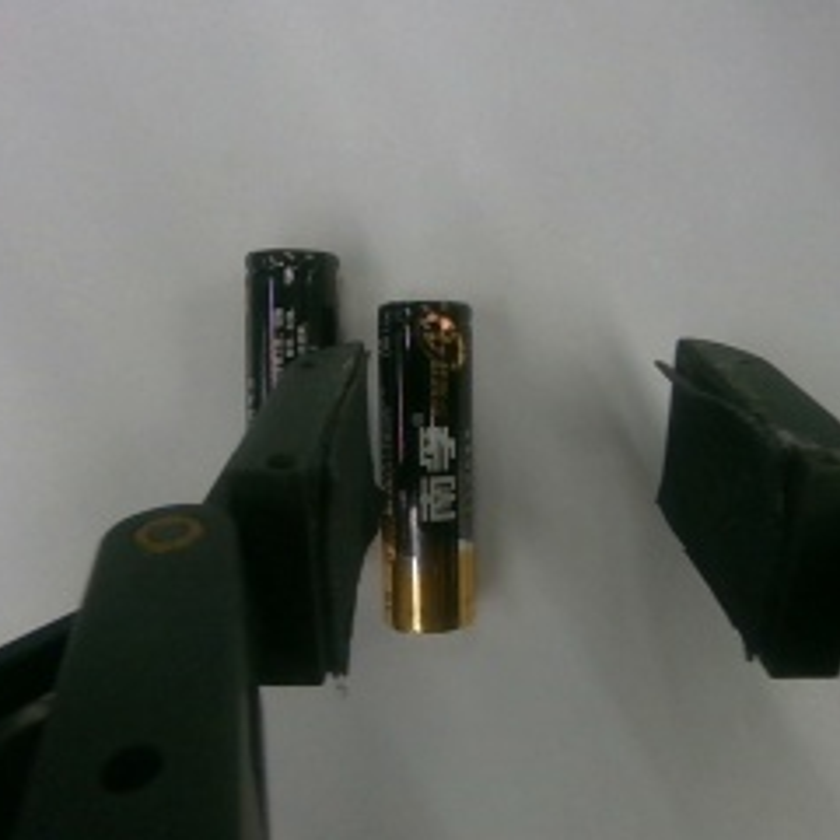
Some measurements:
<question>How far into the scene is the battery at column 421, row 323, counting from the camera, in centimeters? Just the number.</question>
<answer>10.9</answer>
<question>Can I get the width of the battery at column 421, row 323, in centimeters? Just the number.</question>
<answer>1.3</answer>
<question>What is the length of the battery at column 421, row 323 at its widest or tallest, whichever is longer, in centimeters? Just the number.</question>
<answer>4.8</answer>
